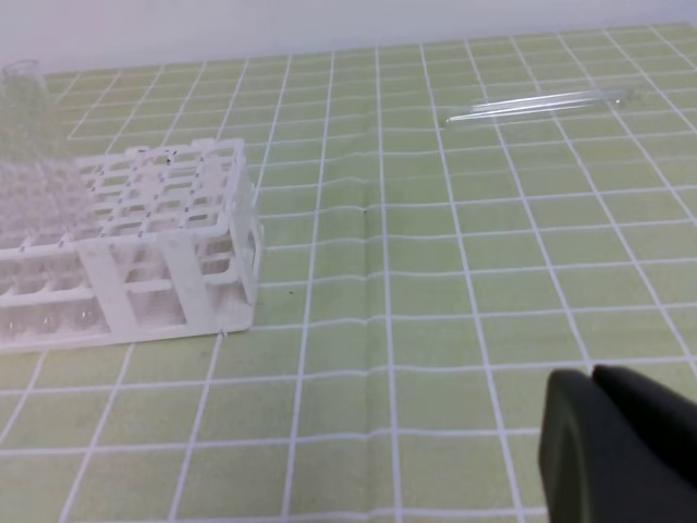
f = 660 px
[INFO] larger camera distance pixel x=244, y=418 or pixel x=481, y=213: Pixel x=481, y=213.
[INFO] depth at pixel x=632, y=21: 71.0 centimeters.
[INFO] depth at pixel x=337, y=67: 69.2 centimeters.
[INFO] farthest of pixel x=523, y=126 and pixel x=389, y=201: Pixel x=523, y=126.
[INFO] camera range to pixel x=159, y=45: 74.5 centimeters.
